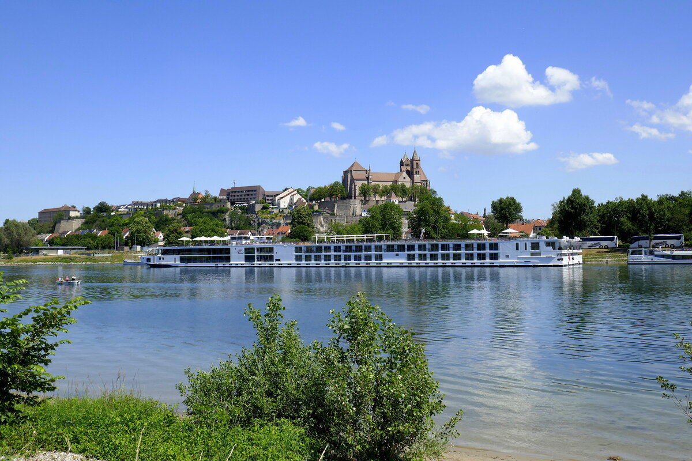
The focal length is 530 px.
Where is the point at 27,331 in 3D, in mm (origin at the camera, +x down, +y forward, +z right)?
(1605, 8492, -5074)

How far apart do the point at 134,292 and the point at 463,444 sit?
147 ft

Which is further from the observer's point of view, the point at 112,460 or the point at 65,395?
the point at 65,395

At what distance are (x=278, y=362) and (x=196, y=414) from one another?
2116mm

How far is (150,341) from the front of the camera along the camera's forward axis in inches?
1021

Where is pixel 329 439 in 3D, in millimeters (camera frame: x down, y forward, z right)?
(4252, 10797, -333)

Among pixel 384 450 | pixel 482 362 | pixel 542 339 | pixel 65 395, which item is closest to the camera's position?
pixel 384 450

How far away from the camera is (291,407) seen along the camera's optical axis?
11.8 metres

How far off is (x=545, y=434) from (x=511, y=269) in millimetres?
64015

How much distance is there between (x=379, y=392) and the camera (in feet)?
34.2

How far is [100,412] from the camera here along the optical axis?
11.8 meters

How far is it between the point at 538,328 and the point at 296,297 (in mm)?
21849

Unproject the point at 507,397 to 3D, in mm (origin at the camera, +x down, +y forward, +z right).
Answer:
(4994, 15867, 4822)

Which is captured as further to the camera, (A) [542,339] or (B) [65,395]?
(A) [542,339]

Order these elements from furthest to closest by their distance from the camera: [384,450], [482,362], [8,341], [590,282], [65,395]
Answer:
[590,282]
[482,362]
[65,395]
[384,450]
[8,341]

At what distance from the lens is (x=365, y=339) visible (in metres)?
10.9

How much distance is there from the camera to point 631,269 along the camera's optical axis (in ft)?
235

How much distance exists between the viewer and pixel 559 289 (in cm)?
4697

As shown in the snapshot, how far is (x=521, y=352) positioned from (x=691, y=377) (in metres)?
6.28

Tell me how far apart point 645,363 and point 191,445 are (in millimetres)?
17133

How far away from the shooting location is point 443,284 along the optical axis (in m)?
54.1

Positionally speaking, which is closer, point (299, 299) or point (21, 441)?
point (21, 441)

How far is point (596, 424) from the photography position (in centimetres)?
1358
